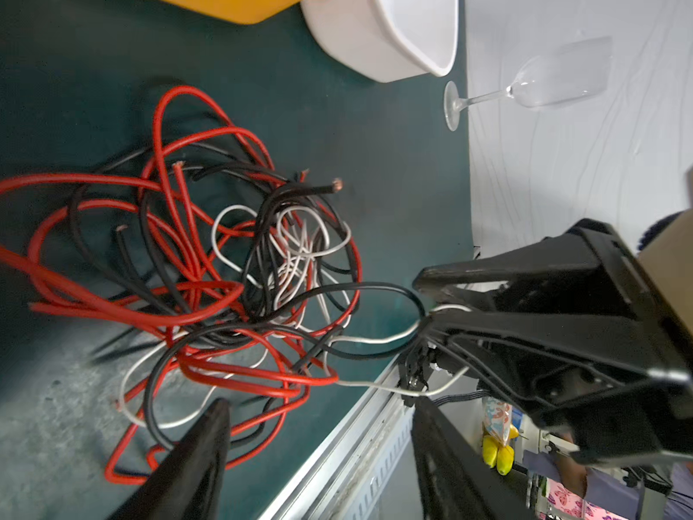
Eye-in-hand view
(1) Work out how far the spot at column 392, row 451 is from the camera's viewpoint. Measure in inches. Roughly is fine.
Solution: 14 inches
(2) Depth reading at the spot at column 166, row 147 (inches)? Roughly is fine.
Solution: 5 inches
(3) How long would a straight line from the spot at column 166, row 147 to the spot at column 453, row 123 be (inches)? Roughly is fine.
Solution: 18 inches
(4) Find the distance between the spot at column 366, row 260 and the camera. Measure in inches. Roughly is fine.
Solution: 11 inches
(5) Camera distance of the spot at column 391, row 242 (inches)? Roughly is fine.
Solution: 13 inches
(6) how much farther is the spot at column 393, row 325 compared to the spot at column 312, row 60
Measure in inches. Roughly is fine.
Solution: 5 inches
(7) the depth at the spot at column 453, row 123 (inches)? Roughly is fine.
Solution: 18 inches
(8) How much distance lies between the spot at column 312, row 60 and the spot at column 392, row 451, point to point (inches)? Roughly is fine.
Solution: 15 inches
